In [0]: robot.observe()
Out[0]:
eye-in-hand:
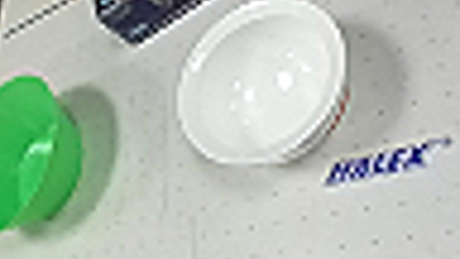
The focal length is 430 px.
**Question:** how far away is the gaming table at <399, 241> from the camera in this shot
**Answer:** It's about 31.3 centimeters away.

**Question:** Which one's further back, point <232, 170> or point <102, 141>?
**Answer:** Farther: point <102, 141>

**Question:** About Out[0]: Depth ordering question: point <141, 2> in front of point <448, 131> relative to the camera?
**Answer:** no

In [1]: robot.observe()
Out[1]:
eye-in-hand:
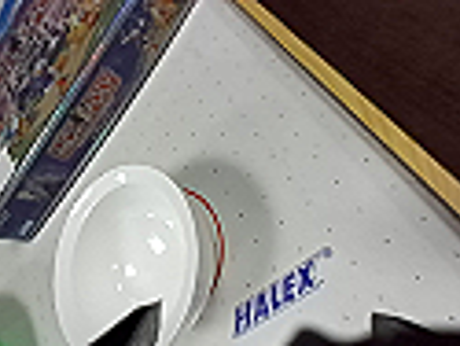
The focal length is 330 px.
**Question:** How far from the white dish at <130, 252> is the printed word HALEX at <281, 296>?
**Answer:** The distance is about 14.4 centimeters.

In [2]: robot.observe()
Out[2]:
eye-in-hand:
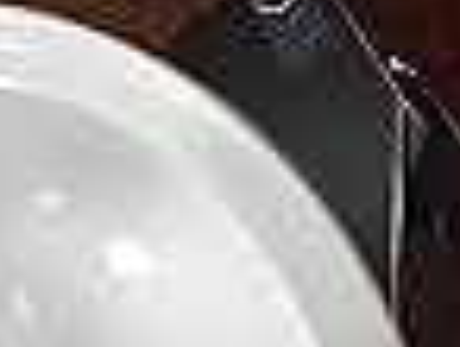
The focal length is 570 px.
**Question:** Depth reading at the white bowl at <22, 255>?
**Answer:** It's 18.7 centimeters away.

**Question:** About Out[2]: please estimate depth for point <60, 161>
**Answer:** Estimated at 18.3 centimeters.

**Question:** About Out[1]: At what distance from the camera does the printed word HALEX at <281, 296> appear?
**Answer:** About 24.4 centimeters.

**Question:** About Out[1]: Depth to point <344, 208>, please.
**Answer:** Looks like 23.7 centimeters.

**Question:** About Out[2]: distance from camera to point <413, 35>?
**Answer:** About 83.3 centimeters.

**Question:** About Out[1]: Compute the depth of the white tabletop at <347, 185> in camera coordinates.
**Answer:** Its depth is about 23.9 centimeters.

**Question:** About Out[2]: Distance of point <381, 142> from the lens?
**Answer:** Approximately 56.8 centimeters.

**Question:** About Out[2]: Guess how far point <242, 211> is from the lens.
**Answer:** Point <242, 211> sits about 16.3 centimeters away.

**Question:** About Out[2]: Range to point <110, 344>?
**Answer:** Close to 18.4 centimeters.

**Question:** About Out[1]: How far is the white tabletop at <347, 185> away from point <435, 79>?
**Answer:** It's about 89.2 centimeters.

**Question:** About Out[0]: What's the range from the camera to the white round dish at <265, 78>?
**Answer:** I'd estimate 40.4 centimeters.

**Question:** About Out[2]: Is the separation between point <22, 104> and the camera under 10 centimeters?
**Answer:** no

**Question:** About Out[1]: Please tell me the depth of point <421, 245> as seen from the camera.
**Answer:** It's about 20.8 centimeters away.

